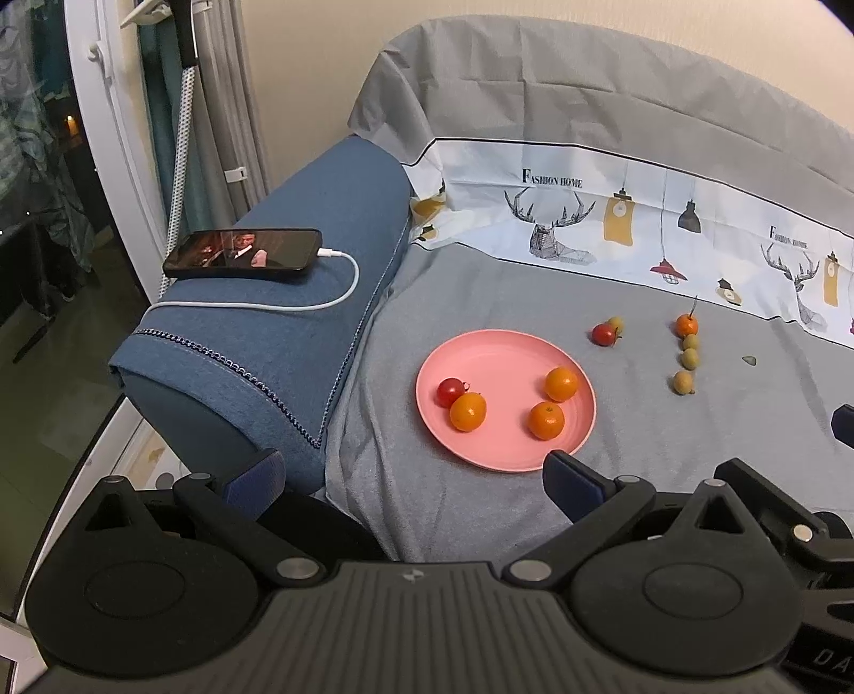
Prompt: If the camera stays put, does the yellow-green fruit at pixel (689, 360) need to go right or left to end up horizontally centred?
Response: left

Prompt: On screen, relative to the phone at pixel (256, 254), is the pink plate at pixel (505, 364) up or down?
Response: down

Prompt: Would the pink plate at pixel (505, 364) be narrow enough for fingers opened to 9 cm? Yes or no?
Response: no

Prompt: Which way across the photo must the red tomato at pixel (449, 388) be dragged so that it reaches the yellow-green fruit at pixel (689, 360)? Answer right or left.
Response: right

